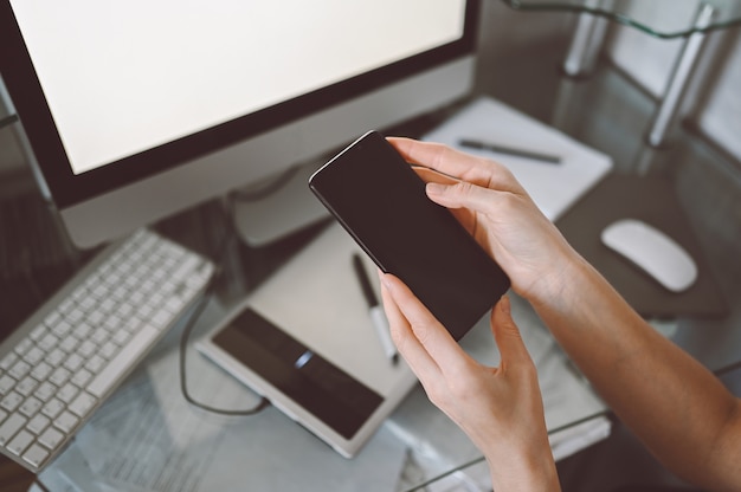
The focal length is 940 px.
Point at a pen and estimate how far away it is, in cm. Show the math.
Pixel: (375, 310)
Endpoints: (354, 254), (394, 363)
Apparent size = √((394 - 354)² + (363 - 254)²) = 116 px
Physical size ≈ 11.1 cm
Depth = focal length · physical size / apparent size = 940 · 11.1 / 116 = 89.9 cm
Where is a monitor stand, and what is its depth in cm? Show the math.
Pixel: (278, 209)
Endpoints: (238, 233), (320, 166)
Apparent size = √((320 - 238)² + (233 - 166)²) = 106 px
Physical size ≈ 11.4 cm
Depth = focal length · physical size / apparent size = 940 · 11.4 / 106 = 101.1 cm
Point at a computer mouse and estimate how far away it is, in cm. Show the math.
Pixel: (651, 252)
Endpoints: (609, 225), (694, 280)
Apparent size = √((694 - 609)² + (280 - 225)²) = 101 px
Physical size ≈ 10.2 cm
Depth = focal length · physical size / apparent size = 940 · 10.2 / 101 = 94.9 cm
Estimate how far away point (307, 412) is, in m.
0.841
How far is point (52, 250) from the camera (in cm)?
97.3
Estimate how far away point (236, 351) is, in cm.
87.8
